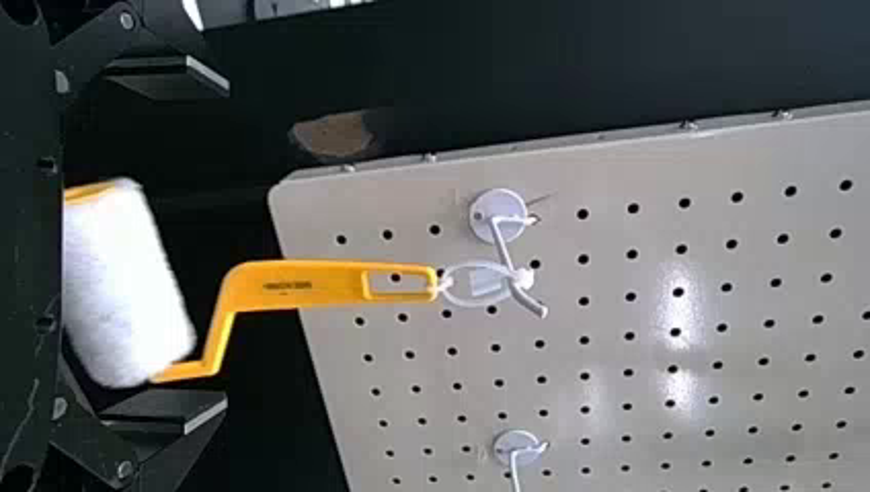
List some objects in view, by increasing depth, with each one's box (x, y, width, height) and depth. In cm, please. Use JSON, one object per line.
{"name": "white pegboard", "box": [271, 105, 599, 387], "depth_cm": 27.3}
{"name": "white hook", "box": [492, 430, 58, 62], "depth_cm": 32.2}

